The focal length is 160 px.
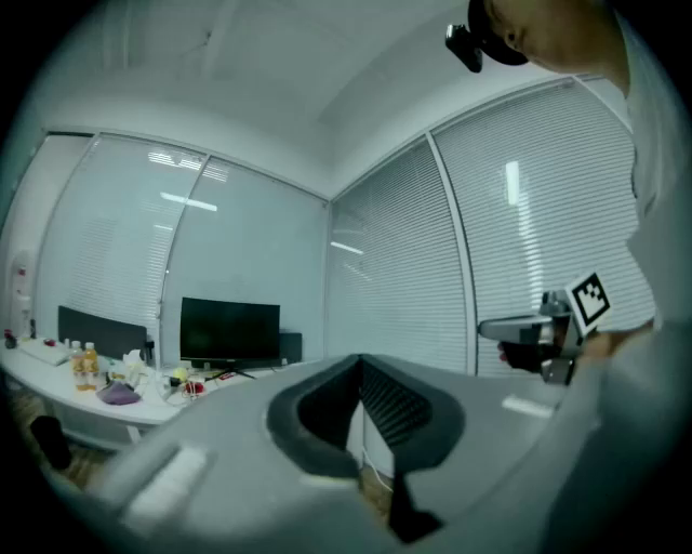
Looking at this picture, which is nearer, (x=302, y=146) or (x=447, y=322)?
(x=447, y=322)

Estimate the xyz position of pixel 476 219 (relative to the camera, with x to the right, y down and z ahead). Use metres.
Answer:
(0.589, -0.268, 0.627)

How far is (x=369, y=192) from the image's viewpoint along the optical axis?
47.18 inches

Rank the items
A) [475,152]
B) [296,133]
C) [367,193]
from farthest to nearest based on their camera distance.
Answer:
[296,133] → [367,193] → [475,152]

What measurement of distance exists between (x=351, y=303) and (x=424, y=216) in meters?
0.746

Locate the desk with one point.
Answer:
(65, 374)

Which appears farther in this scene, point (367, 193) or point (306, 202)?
point (306, 202)

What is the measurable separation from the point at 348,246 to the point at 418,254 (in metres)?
0.603

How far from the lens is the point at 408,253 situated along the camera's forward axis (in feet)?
2.911

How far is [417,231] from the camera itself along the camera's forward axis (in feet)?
2.809

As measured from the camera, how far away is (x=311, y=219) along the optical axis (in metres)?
1.457

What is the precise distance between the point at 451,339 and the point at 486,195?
69.9 cm

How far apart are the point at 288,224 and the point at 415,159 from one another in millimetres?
1086

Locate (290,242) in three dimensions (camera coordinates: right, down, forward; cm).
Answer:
(-49.4, -27.8, 129.1)

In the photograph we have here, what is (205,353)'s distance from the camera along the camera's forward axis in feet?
2.220

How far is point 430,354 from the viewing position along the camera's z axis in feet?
2.326

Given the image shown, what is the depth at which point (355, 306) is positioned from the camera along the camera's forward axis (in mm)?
1143

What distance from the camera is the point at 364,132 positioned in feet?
4.351
